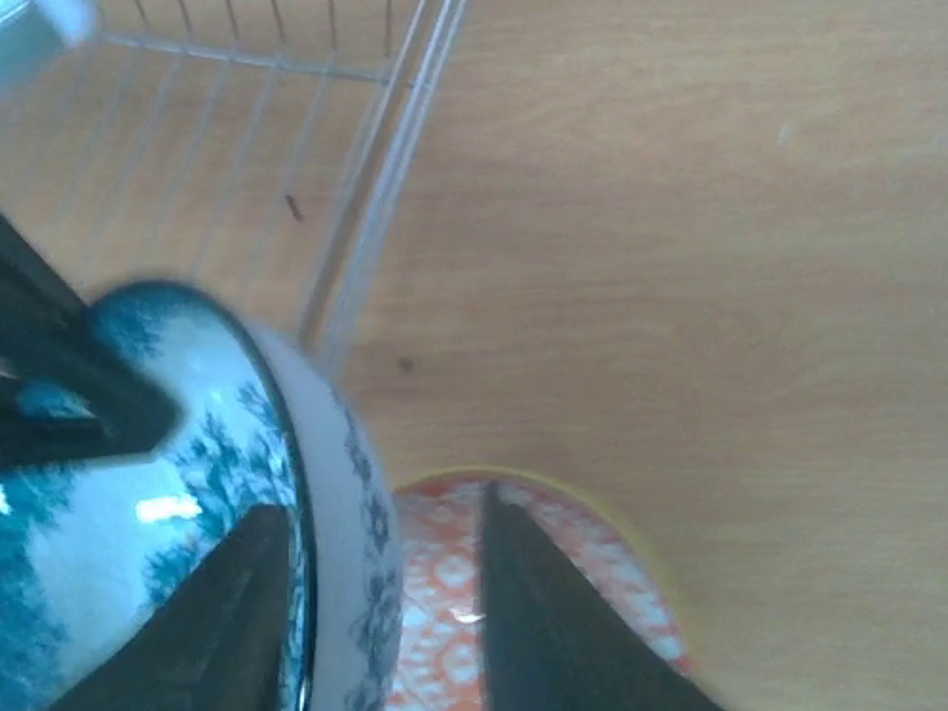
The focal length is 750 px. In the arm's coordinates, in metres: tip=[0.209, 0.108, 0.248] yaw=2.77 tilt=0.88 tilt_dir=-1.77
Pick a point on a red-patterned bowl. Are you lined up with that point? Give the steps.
Red-patterned bowl: pixel (436, 702)
Spot straight below the gripper: (509, 587)
Offset right in the image ≈ -0.020 m
Offset up in the image ≈ -0.036 m
Image right, in the arm's axes = (cos(yaw), sin(yaw)) = (cos(2.77), sin(2.77)) = (-0.932, 0.363)
Image up, in the arm's axes = (-sin(yaw), cos(yaw)) = (-0.363, -0.932)
Move = offset right × image right + offset up × image up = -0.020 × (-0.932, 0.363) + (-0.036) × (-0.363, -0.932) = (0.032, 0.026) m
Target = tip + move = (0.209, 0.108) + (0.032, 0.026) = (0.241, 0.134) m
Length of the move = √(0.032² + 0.026²) = 0.041 m
Lined up (within 0.02 m)? 0.041 ≥ 0.02, so no
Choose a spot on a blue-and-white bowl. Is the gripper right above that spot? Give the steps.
Blue-and-white bowl: pixel (90, 542)
Spot straight below the gripper: (509, 587)
Offset right in the image ≈ -0.096 m
Offset up in the image ≈ 0.007 m
Image right, in the arm's axes = (cos(yaw), sin(yaw)) = (cos(2.77), sin(2.77)) = (-0.932, 0.363)
Image up, in the arm's axes = (-sin(yaw), cos(yaw)) = (-0.363, -0.932)
Move = offset right × image right + offset up × image up = -0.096 × (-0.932, 0.363) + 0.007 × (-0.363, -0.932) = (0.087, -0.041) m
Target = tip + move = (0.209, 0.108) + (0.087, -0.041) = (0.296, 0.067) m
Length of the move = √(0.087² + (-0.041)²) = 0.096 m
Lined up (within 0.02 m)? 0.096 ≥ 0.02, so no
